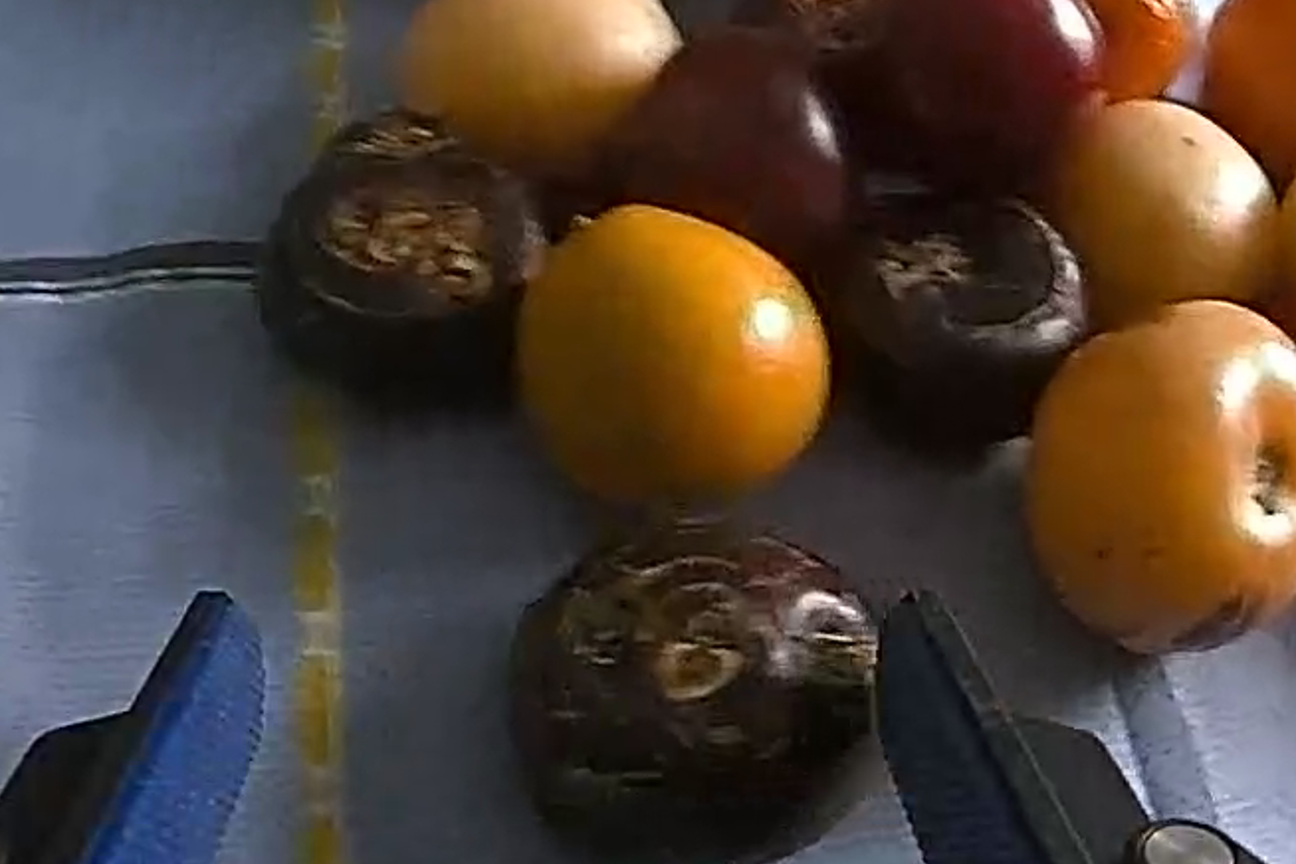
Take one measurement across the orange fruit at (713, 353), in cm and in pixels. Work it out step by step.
Actual size ≈ 3.7 cm
Edge pixels: (518, 353), (827, 353)
Size in pixels = 827 - 518 = 309 px
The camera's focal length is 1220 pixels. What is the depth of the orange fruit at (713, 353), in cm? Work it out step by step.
Distance from the camera = focal length · actual size / size in pixels = 1220 · 3.7 / 309 = 14.6 cm
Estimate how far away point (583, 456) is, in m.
0.145
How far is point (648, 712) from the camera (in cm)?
11.9
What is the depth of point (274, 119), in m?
0.210
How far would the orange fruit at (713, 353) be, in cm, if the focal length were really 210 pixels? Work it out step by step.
Distance from the camera = focal length · actual size / size in pixels = 210 · 3.7 / 309 = 2.5 cm
